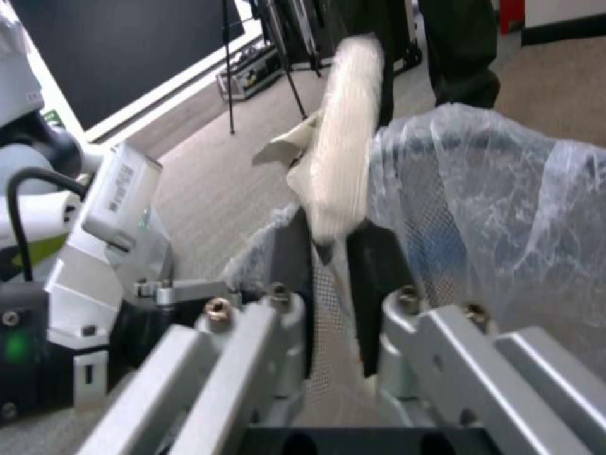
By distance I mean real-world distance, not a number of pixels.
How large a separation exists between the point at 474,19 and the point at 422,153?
63.4cm

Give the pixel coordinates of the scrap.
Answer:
(344, 139)

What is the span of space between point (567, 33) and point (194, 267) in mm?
1334

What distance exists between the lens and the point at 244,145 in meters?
1.667

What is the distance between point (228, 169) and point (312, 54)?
3.295 feet

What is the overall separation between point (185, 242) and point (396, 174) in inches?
42.99

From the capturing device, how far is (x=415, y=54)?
1.439 m

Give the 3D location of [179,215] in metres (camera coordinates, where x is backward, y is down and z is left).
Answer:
(-1.353, -0.033, 0.553)

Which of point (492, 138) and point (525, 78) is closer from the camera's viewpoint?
point (492, 138)

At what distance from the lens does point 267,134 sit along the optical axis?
1.617 m

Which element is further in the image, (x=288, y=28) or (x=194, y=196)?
(x=288, y=28)

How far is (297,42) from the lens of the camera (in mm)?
2195

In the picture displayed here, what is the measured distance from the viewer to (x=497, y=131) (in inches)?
6.97

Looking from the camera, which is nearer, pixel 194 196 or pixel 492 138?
pixel 492 138

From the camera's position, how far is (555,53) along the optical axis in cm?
89.6

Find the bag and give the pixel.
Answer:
(492, 190)

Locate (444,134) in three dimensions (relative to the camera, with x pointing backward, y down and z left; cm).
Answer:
(-18.7, -4.2, -8.8)

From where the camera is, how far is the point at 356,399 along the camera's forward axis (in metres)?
0.473

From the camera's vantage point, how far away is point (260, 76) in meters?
2.408
